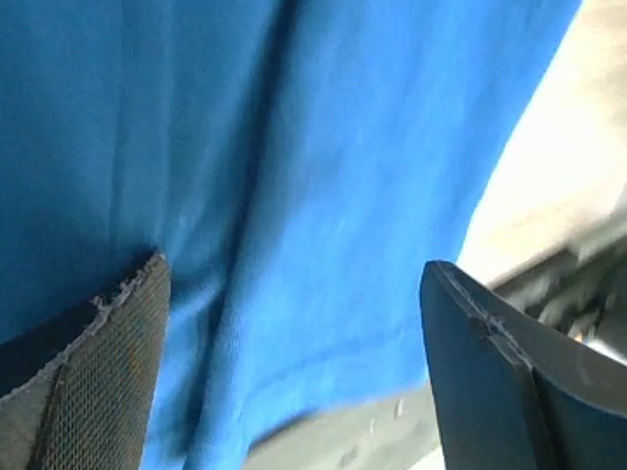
Sideways adjustment for the blue cloth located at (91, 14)?
1.2 in left
